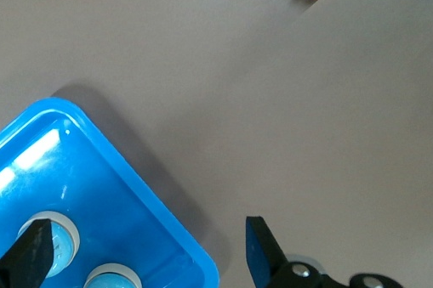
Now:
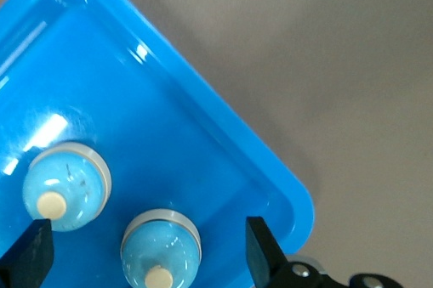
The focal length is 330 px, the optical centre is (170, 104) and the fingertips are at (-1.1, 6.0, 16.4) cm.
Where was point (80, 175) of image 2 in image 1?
[56, 239]
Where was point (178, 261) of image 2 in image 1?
out of view
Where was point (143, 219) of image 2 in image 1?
[100, 271]
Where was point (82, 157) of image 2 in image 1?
[57, 225]
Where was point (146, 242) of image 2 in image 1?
out of view
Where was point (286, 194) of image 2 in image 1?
[199, 265]
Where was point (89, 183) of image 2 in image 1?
[62, 245]
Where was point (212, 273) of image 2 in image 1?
out of view
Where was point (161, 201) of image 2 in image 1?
[114, 258]
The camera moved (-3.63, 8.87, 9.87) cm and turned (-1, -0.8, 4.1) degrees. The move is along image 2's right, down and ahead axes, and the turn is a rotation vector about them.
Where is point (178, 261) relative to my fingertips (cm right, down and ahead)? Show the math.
Same point in image 1: out of view, so can't triangulate
Estimated depth ≈ 23.8 cm
Right of the camera = (x - centre x) * depth / focal length = (178 - 170) * 23.8 / 330 = 0.6 cm
Down from the camera = (y - centre y) * depth / focal length = (261 - 104) * 23.8 / 330 = 11.3 cm
Offset = (right, down, depth) - fingertips = (0.6, 11.3, 23.8) - (-1.1, 6.0, 16.4) = (1.7, 5.3, 7.4) cm
Is that point where the fingertips would close? no
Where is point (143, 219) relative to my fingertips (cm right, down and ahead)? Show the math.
Same point in image 1: (100, 271)
Lens distortion: small
Corrected for the turn = (100, 271) rotated by (1, 0.8, -4.1) degrees = (117, 268)
Shift in y = 268 - 219 = 49 px
Pixels from centre = 268 - 104 = 164 px
Depth = (focal length * move down - pixels from centre * move ahead) / shift = (330 * 8.87 - 164 * 9.87) / 49 = (2927.1 - 1618.68) / 49 = 1308.42 / 49 = 26.7 cm
Right of the camera = (x - centre x) * depth / focal length = (143 - 170) * 26.7 / 330 = -2.2 cm
Down from the camera = (y - centre y) * depth / focal length = (219 - 104) * 26.7 / 330 = 9.3 cm
Offset = (right, down, depth) - fingertips = (-2.2, 9.3, 26.7) - (-1.1, 6.0, 16.4) = (-1.1, 3.3, 10.3) cm
Is that point where the fingertips would close? no
